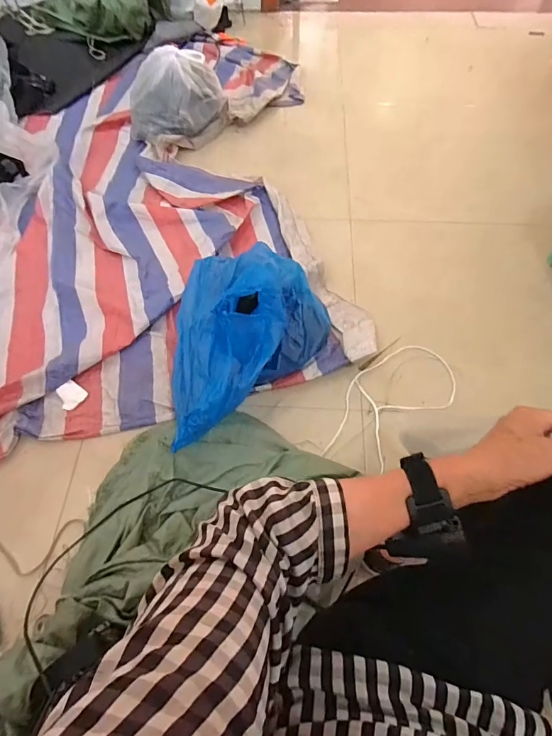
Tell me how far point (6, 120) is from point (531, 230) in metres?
1.604

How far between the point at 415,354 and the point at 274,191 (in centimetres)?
64.8

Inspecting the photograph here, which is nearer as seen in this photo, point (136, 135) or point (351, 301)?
point (351, 301)

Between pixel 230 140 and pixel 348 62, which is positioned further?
pixel 348 62

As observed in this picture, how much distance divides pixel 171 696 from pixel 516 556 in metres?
0.400

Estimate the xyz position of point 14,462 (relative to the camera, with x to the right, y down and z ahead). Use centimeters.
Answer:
(-54.5, 19.8, 84.1)

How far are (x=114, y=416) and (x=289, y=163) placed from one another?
997mm

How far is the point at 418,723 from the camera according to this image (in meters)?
0.304

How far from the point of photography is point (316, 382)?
91.1 centimetres

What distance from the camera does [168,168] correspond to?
3.960ft

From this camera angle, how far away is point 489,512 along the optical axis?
45.5 centimetres

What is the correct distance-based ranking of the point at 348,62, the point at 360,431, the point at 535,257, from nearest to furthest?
the point at 360,431 < the point at 535,257 < the point at 348,62

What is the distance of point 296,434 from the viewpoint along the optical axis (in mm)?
869

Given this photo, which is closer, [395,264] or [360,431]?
[360,431]

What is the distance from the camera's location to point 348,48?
1.675 meters

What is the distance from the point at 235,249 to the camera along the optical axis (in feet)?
3.719

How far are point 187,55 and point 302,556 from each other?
56.64 inches

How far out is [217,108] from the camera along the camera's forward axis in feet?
4.497

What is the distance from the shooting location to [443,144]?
1357 mm

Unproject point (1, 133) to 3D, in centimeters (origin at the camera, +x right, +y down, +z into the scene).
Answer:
(-84.4, -72.2, 124.2)

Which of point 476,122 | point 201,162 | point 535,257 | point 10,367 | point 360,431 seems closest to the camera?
point 360,431

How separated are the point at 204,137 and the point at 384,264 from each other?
783 mm

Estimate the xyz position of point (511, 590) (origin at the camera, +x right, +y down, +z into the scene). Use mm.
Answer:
(248, 234, 425)
